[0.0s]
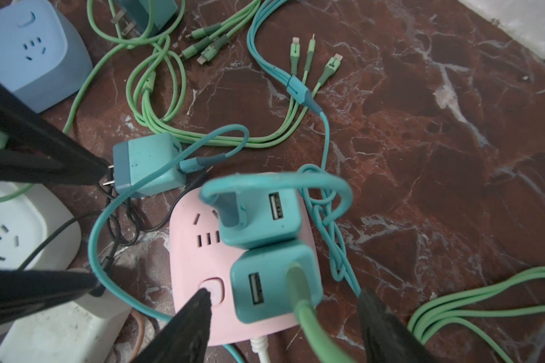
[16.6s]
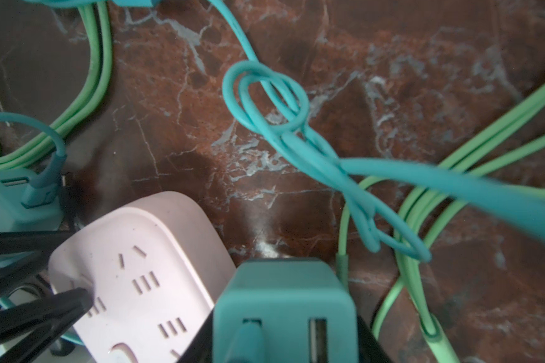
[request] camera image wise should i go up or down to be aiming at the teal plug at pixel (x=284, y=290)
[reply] up
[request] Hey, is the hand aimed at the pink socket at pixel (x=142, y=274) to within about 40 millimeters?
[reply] no
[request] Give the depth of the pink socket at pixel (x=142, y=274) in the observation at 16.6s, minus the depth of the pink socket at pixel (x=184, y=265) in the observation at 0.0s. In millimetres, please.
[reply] -40 millimeters
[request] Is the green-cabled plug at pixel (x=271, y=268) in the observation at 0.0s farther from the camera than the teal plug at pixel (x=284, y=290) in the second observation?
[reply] yes
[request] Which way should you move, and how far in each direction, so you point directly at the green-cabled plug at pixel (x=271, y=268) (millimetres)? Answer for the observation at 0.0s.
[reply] left 3 millimeters; up 10 millimeters
